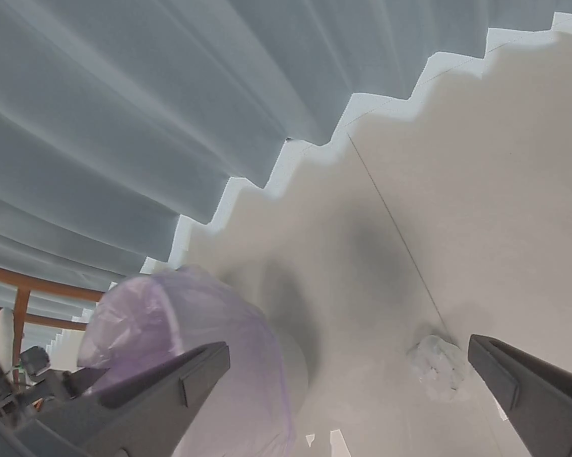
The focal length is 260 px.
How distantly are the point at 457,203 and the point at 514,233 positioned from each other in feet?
0.358

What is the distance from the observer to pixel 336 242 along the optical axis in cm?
49.2

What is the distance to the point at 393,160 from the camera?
1.535 feet

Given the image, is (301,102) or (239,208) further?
(239,208)

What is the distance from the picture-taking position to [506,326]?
28.2cm

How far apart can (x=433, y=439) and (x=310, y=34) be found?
707 millimetres

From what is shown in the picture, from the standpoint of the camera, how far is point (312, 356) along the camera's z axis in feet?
1.480

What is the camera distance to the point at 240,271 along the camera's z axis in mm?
610

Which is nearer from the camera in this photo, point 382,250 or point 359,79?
point 382,250

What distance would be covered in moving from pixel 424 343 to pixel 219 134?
1.599 feet

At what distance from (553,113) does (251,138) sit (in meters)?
0.602

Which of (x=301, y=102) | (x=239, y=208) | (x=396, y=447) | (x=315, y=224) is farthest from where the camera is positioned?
(x=239, y=208)

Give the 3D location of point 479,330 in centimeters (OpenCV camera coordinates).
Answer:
(27.9, 15.9, 30.5)

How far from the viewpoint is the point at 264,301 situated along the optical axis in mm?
545

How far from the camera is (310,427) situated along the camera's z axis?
41.0 centimetres

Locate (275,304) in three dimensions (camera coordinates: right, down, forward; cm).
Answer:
(-2.3, 15.2, 52.7)

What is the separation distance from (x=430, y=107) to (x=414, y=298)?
38.1cm

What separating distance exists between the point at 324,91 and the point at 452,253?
1.285 feet

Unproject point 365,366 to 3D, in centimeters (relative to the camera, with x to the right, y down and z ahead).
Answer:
(12.2, 23.2, 39.1)

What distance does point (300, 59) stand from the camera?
1.342ft

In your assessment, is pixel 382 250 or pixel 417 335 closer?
pixel 417 335

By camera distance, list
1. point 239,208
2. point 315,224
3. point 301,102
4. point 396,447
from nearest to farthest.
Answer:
point 396,447
point 301,102
point 315,224
point 239,208

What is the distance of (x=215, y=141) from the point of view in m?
0.481
